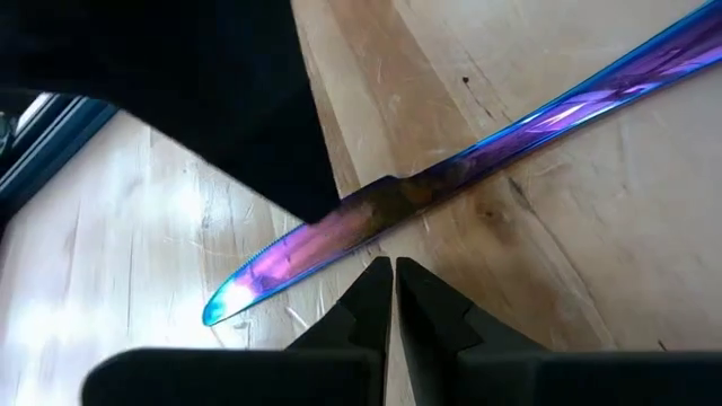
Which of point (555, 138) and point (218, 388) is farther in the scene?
point (555, 138)

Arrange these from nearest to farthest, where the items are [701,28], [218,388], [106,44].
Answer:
[218,388] → [106,44] → [701,28]

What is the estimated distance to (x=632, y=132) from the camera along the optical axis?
0.094 metres

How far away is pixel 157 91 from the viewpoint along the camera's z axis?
79 mm

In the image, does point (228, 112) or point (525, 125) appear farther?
point (525, 125)

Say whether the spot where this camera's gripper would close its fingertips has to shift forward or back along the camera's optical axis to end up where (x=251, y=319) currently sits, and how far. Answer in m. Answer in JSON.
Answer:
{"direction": "forward", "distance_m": 0.031}

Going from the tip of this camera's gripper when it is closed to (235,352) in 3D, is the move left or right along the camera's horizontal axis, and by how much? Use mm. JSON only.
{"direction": "left", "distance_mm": 22}

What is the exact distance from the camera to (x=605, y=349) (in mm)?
87

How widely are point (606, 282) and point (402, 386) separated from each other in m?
0.061

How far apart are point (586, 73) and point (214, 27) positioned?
0.097 metres

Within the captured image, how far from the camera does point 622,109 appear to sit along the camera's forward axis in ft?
0.318

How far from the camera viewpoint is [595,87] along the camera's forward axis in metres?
0.100

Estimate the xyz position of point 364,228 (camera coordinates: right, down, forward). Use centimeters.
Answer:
(0.0, 0.8, 12.5)

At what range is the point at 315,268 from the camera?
0.130 m

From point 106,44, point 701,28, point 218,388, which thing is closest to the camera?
point 218,388

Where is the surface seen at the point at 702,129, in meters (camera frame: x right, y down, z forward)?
(0.082, -0.019, 0.088)

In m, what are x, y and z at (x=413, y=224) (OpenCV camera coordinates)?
(0.016, 0.006, 0.116)

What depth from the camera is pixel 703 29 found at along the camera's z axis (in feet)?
0.301

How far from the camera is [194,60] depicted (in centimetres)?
7.8

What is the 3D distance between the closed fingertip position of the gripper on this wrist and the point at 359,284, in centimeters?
2.9

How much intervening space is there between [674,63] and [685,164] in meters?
0.027

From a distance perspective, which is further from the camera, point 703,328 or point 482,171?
point 482,171

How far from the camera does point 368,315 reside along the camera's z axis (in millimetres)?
67

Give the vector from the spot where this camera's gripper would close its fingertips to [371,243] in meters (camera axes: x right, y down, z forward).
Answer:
(-0.007, -0.007, 0.014)

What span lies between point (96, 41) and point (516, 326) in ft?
0.379

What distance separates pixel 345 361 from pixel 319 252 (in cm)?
9.8
